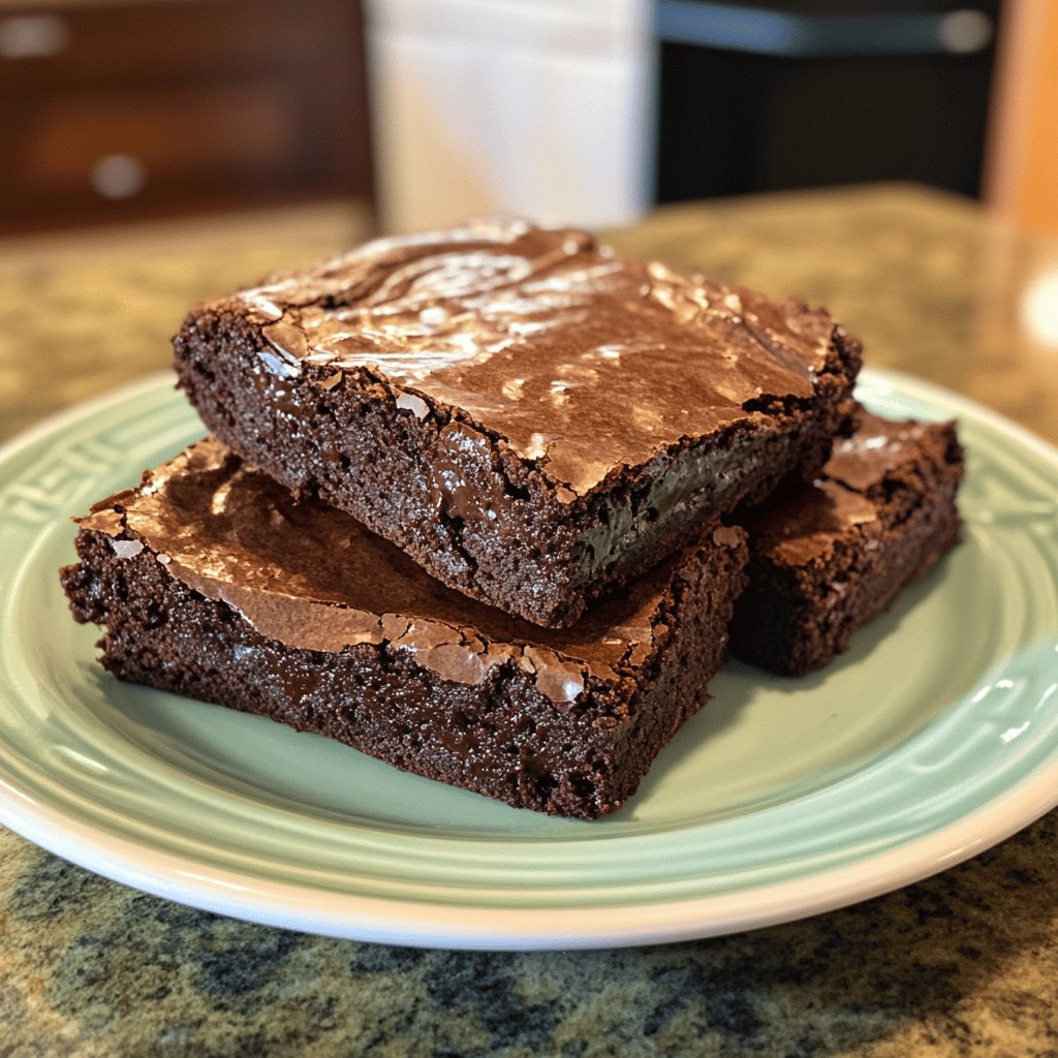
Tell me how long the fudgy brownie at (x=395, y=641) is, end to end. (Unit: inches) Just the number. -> 3.2
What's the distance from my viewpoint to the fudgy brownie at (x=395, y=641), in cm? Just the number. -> 23.8
